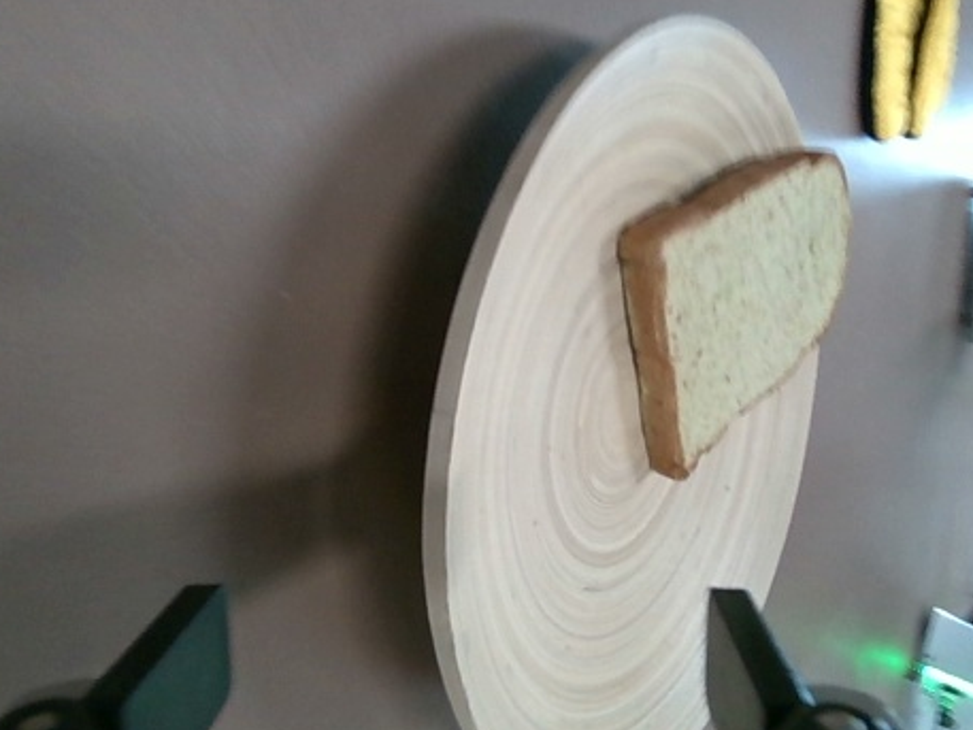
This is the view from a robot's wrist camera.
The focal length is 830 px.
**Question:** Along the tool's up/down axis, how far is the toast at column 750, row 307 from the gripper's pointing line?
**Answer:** Up: 2.1 inches.

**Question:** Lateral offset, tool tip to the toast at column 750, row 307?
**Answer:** Right: 4.4 inches.

